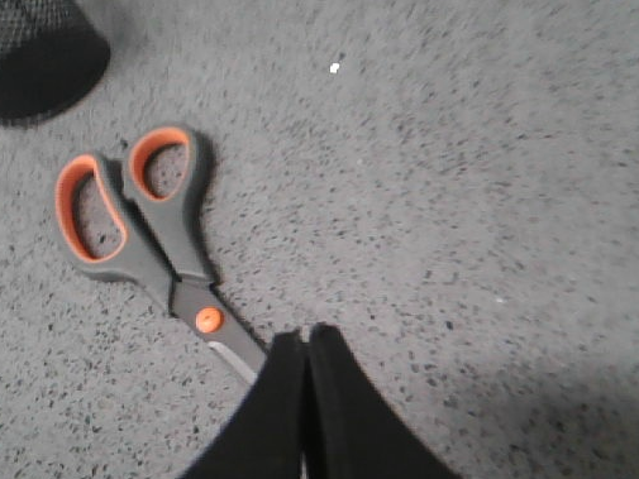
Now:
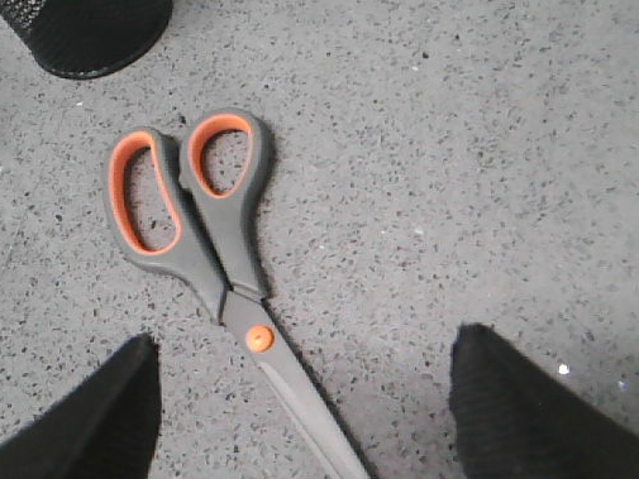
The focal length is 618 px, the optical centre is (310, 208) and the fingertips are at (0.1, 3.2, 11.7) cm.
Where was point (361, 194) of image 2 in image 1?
[296, 179]
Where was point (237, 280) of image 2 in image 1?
[183, 270]
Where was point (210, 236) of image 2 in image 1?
[155, 236]
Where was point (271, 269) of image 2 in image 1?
[218, 259]
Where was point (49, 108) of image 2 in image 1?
out of view
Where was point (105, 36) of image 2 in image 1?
[46, 80]
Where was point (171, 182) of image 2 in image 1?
[115, 195]
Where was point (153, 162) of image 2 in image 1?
[97, 180]
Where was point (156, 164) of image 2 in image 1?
[99, 181]
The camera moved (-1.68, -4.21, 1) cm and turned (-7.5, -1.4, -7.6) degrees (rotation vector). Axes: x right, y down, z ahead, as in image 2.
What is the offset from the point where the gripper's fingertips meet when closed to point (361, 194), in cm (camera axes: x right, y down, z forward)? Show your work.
In image 1: (296, 179)
Lens distortion: small
Without the rotation = (296, 179) rotated by (7.5, 1.4, 7.6) degrees = (320, 97)
Parallax in y = 97 - 194 = -97 px
Pixels from centre = 97 - 208 = -111 px
Depth = (focal length × move down - pixels from centre × move ahead) / parallax = (618 × (-4.21) - (-111) × 1) / (-97) = (-2601.78 - (-111)) / (-97) = -2490.78 / (-97) = 25.7 cm
Right of the camera = (x - centre x) × depth / focal length = (361 - 310) × 25.7 / 618 = 2.1 cm
Down from the camera = (y - centre y) × depth / focal length = (194 - 208) × 25.7 / 618 = -0.6 cm
Offset = (right, down, depth) - fingertips = (2.1, -0.6, 25.7) - (0.1, 3.2, 11.7) = (2.0, -3.8, 14.0) cm
Between the fingers? no
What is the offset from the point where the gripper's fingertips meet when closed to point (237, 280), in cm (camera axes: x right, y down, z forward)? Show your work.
In image 1: (183, 270)
Lens distortion: small
Without the rotation = (183, 270) rotated by (7.5, 1.4, 7.6) degrees = (197, 173)
Parallax in y = 173 - 280 = -107 px
Pixels from centre = 173 - 208 = -35 px
Depth = (focal length × move down - pixels from centre × move ahead) / parallax = (618 × (-4.21) - (-35) × 1) / (-107) = (-2601.78 - (-35)) / (-107) = -2566.78 / (-107) = 24.0 cm
Right of the camera = (x - centre x) × depth / focal length = (237 - 310) × 24.0 / 618 = -2.8 cm
Down from the camera = (y - centre y) × depth / focal length = (280 - 208) × 24.0 / 618 = 2.8 cm
Offset = (right, down, depth) - fingertips = (-2.8, 2.8, 24.0) - (0.1, 3.2, 11.7) = (-2.9, -0.4, 12.3) cm
Between the fingers? no
